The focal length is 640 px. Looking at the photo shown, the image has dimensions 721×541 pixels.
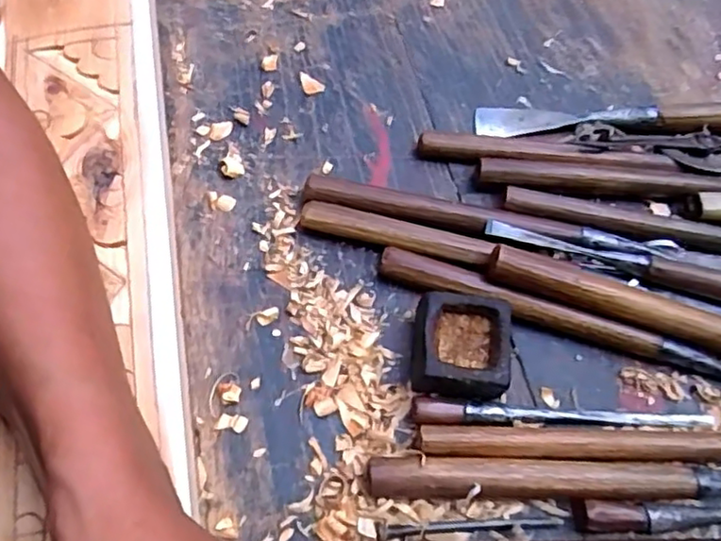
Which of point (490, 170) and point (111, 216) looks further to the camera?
point (490, 170)

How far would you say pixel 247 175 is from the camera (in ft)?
1.271

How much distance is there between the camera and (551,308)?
0.344 meters

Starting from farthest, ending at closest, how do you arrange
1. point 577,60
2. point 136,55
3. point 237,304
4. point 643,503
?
point 577,60 > point 136,55 > point 237,304 > point 643,503

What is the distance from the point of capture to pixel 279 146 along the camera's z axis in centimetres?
40.0

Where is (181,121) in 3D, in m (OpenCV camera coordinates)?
(-0.115, -0.096, 0.402)

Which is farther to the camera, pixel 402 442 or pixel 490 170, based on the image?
pixel 490 170

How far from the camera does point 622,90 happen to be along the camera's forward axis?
420 millimetres

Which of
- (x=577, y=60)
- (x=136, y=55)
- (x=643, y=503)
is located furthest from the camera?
(x=577, y=60)

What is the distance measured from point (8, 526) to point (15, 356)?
0.297ft

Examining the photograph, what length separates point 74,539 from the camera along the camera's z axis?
0.710 ft

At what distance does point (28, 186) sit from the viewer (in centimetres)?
27.6

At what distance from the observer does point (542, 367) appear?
0.350 m

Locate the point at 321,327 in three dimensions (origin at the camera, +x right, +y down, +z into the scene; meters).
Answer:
(-0.022, 0.030, 0.349)

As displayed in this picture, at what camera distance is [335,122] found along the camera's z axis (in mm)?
408

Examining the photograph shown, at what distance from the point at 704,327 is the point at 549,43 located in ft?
0.691

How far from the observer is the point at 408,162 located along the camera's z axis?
1.310 ft

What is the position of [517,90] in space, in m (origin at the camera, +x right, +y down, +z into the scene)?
(0.102, -0.118, 0.422)

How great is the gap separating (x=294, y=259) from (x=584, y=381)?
0.169 metres

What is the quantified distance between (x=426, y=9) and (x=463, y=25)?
30mm

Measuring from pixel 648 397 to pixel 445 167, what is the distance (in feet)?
0.553

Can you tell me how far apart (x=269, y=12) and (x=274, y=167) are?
132mm
